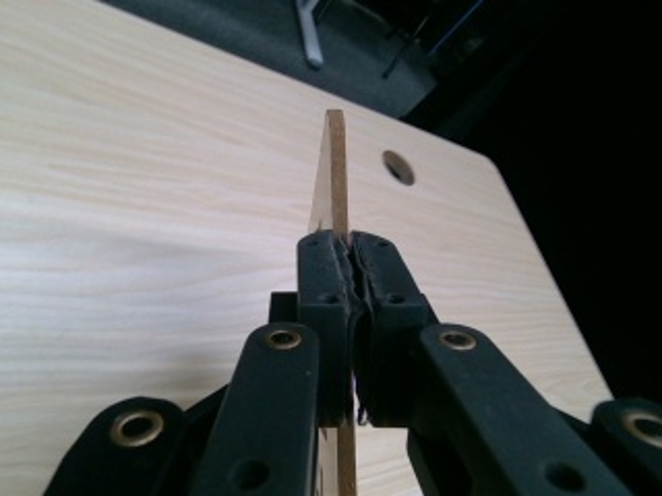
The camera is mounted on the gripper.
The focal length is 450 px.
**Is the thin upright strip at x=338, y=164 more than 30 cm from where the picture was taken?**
No.

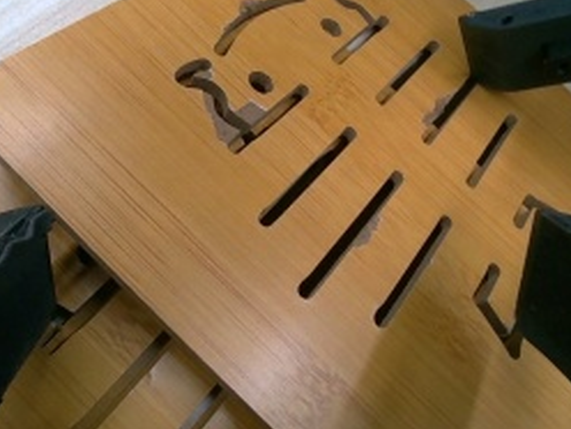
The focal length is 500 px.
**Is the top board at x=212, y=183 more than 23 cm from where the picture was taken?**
No.

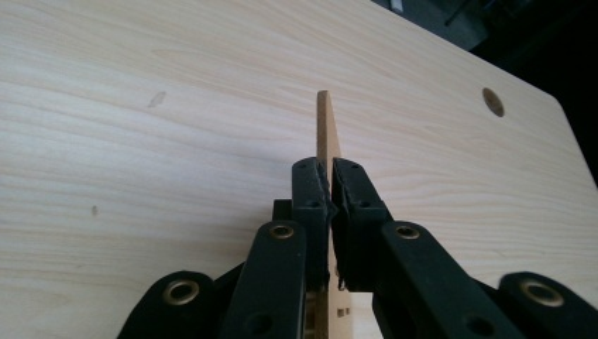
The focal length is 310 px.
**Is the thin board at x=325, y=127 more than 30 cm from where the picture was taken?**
No.

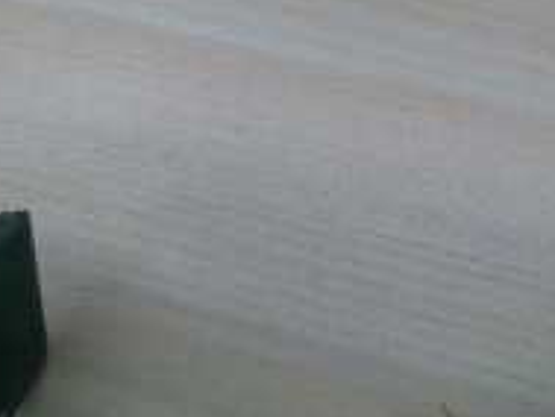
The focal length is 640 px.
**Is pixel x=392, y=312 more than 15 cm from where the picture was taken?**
No.

